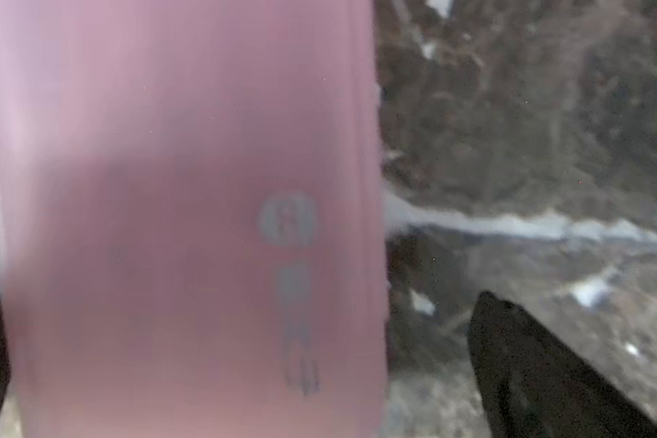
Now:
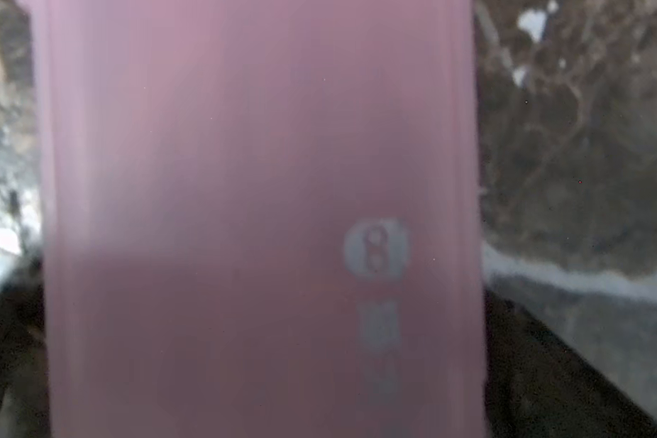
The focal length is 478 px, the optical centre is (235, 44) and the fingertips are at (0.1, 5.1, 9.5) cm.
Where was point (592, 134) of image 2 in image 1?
[493, 98]
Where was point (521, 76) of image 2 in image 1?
[431, 50]
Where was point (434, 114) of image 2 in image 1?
[335, 97]
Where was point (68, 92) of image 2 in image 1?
[2, 97]
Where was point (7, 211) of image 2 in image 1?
out of view
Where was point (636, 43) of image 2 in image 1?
[531, 14]
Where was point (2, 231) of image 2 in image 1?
out of view
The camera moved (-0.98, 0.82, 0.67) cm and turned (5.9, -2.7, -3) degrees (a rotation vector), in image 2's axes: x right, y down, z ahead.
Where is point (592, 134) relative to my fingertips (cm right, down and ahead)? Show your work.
Match in image 1: (493, 98)
Lens distortion: small
Without the rotation = (493, 98) rotated by (-5.9, 2.7, 3) degrees = (523, 166)
Disparity in x = 523 - 592 = -69 px
Pixels from centre = 523 - 235 = 288 px
Depth = (focal length * move right - pixels from centre * move ahead) / disparity = (478 * (-0.98) - 288 * 0.67) / (-69) = (-468.44 - 192.96) / (-69) = -661.4 / (-69) = 9.6 cm
Right of the camera = (x - centre x) * depth / focal length = (592 - 235) * 9.6 / 478 = 7.2 cm
Down from the camera = (y - centre y) * depth / focal length = (134 - 44) * 9.6 / 478 = 1.8 cm
Offset = (right, down, depth) - fingertips = (7.2, 1.8, 9.6) - (0.1, 5.1, 9.5) = (7.1, -3.3, 0.1) cm
Would closing now pinch that exact spot? no
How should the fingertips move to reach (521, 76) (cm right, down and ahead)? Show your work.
Match in image 1: (431, 50)
Lens distortion: small
Without the rotation = (431, 50) rotated by (-5.9, 2.7, 3) degrees = (458, 111)
Disparity in x = 458 - 521 = -63 px
Pixels from centre = 458 - 235 = 223 px
Depth = (focal length * move right - pixels from centre * move ahead) / disparity = (478 * (-0.98) - 223 * 0.67) / (-63) = (-468.44 - 149.41) / (-63) = -617.85 / (-63) = 9.8 cm
Right of the camera = (x - centre x) * depth / focal length = (521 - 235) * 9.8 / 478 = 5.9 cm
Down from the camera = (y - centre y) * depth / focal length = (76 - 44) * 9.8 / 478 = 0.7 cm
Offset = (right, down, depth) - fingertips = (5.9, 0.7, 9.8) - (0.1, 5.1, 9.5) = (5.8, -4.4, 0.3) cm
Would closing now pinch that exact spot? no
